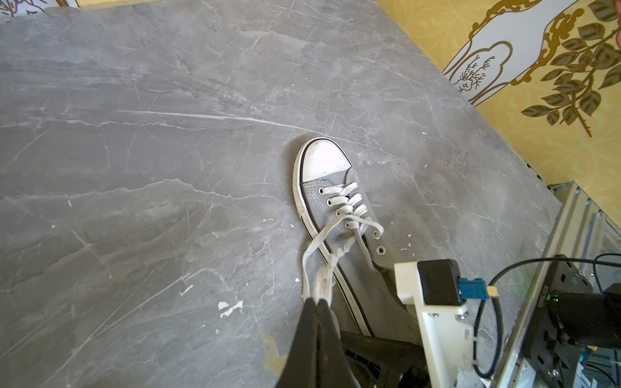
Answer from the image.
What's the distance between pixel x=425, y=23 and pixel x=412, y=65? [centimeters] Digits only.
16.8

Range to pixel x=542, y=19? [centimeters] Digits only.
40.7

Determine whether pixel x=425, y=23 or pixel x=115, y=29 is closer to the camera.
pixel x=115, y=29

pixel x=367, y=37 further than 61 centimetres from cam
Nope.

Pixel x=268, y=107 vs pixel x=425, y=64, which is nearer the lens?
pixel x=268, y=107

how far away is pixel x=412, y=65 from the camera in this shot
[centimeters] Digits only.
47.6

